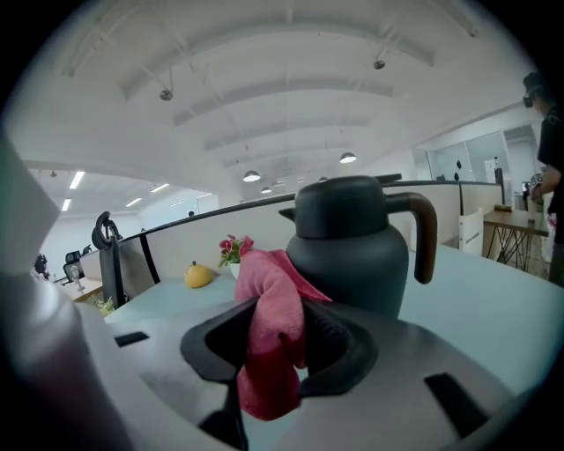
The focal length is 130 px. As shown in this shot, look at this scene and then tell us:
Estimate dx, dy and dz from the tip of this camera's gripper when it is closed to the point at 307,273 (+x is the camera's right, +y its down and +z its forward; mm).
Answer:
(29, -14, 5)

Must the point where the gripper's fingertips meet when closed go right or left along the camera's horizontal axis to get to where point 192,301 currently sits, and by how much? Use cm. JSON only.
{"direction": "left", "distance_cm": 25.2}

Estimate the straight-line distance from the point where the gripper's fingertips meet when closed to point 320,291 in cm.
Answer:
3.9

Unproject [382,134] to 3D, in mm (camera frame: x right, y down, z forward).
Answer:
(3111, -2920, 2972)

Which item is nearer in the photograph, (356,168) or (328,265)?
(328,265)

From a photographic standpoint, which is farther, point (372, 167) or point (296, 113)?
point (372, 167)

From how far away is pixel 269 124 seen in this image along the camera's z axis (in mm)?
3301

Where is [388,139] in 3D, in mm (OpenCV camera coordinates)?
(3171, -2672, 2872)

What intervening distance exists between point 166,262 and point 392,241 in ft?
2.488

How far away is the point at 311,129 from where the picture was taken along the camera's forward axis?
3598mm

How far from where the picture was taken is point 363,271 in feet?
0.293

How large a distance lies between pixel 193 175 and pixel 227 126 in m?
1.667

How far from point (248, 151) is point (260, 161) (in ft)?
2.350

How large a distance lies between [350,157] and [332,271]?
4446 millimetres

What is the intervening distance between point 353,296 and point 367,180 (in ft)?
0.324

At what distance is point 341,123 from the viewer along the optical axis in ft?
11.052

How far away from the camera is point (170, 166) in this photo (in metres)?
2.274

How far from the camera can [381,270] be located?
0.087 meters

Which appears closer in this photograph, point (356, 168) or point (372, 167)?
point (372, 167)

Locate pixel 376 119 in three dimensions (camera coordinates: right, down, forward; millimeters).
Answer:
(2948, -3410, 2883)

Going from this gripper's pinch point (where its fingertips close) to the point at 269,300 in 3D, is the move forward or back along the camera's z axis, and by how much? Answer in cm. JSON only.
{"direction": "back", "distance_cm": 2.1}

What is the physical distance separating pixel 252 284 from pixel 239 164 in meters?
5.530

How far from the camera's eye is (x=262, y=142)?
3.881 metres

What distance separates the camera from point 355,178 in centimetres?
9.8

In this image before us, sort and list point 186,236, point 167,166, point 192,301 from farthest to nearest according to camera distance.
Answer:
point 167,166, point 186,236, point 192,301

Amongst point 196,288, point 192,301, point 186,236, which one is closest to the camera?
point 192,301

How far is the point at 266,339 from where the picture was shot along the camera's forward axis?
7.4 cm
